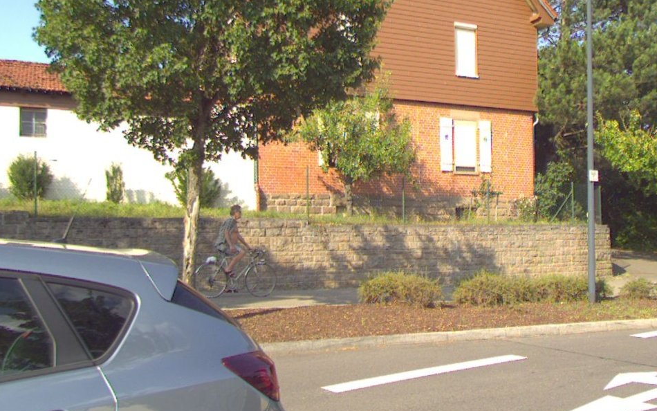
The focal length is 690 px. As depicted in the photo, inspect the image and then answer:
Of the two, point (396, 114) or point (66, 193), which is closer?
point (66, 193)

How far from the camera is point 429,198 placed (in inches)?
865

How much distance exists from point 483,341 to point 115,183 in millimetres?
12099

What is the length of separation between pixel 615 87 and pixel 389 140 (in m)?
8.16

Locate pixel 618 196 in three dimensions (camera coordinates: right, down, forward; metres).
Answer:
(14.65, -0.46, 34.31)

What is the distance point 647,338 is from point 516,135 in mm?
14547

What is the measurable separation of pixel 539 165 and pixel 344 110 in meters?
11.9

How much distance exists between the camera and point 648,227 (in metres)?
32.6

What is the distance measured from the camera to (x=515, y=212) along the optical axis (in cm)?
2333

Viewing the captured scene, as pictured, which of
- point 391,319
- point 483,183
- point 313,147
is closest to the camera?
point 391,319

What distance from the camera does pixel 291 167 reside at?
797 inches

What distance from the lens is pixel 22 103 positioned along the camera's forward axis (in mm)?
18001

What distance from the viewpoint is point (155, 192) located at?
19.1m

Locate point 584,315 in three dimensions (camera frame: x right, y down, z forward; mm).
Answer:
(4206, 1738, 11133)

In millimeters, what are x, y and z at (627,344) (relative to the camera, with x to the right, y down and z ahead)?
(4112, 1839, 9287)

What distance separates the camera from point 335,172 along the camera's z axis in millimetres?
20791

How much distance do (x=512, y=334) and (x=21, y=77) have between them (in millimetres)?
14708

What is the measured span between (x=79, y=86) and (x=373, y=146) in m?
9.65

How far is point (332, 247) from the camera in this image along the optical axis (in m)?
17.3

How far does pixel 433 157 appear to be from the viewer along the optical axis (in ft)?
72.8

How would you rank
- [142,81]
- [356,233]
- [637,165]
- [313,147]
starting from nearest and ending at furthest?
[142,81] < [637,165] < [356,233] < [313,147]

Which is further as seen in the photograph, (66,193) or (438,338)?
(66,193)
